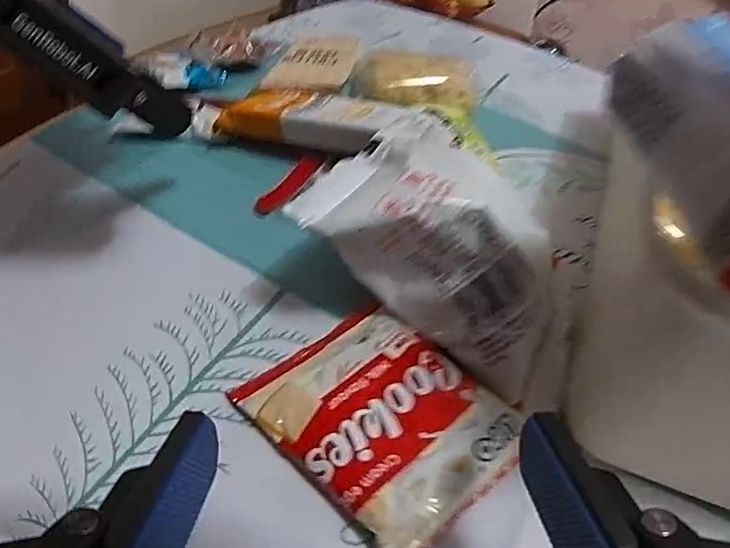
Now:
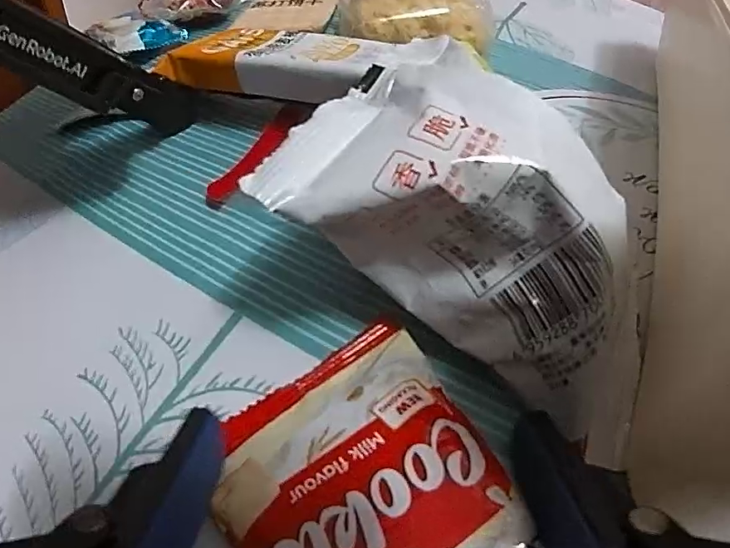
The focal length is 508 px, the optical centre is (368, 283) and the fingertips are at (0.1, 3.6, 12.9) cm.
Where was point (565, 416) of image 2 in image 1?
[505, 381]
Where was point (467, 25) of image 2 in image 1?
[460, 91]
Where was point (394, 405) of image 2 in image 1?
[392, 343]
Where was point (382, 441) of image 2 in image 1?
[389, 366]
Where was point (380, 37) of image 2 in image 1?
[390, 100]
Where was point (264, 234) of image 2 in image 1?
[297, 238]
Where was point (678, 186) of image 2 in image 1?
[608, 226]
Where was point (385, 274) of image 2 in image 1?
[377, 281]
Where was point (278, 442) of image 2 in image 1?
[313, 371]
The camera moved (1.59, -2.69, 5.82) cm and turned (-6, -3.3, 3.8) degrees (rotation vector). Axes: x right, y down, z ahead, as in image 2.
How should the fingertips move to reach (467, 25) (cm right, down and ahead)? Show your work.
In image 1: (460, 91)
Lens distortion: too large to triangulate
Estimated depth ~ 23.9 cm
Right of the camera ~ 5.2 cm
Down from the camera ~ -13.6 cm
From the fingertips = (right, down, depth) - fingertips = (5.2, -13.6, 23.9) - (0.1, 3.6, 12.9) = (5.1, -17.2, 11.0) cm
Between the fingers? no
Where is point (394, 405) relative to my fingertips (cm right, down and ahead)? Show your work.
In image 1: (392, 343)
Lens distortion: small
With the camera's turn undone = (392, 343) rotated by (6, 3.3, -3.8) degrees = (423, 287)
Shift in y = 287 - 405 = -118 px
Pixels from centre = 287 - 283 = 4 px
Depth = (focal length * move down - pixels from centre * move ahead) / shift = (508 * (-2.69) - 4 * 5.82) / (-118) = (-1366.52 - 23.28) / (-118) = -1389.8 / (-118) = 11.8 cm
Right of the camera = (x - centre x) * depth / focal length = (394 - 368) * 11.8 / 508 = 0.6 cm
Down from the camera = (y - centre y) * depth / focal length = (405 - 283) * 11.8 / 508 = 2.8 cm
From the fingertips = (right, down, depth) - fingertips = (0.6, 2.8, 11.8) - (0.1, 3.6, 12.9) = (0.5, -0.8, -1.1) cm
Between the fingers? maybe
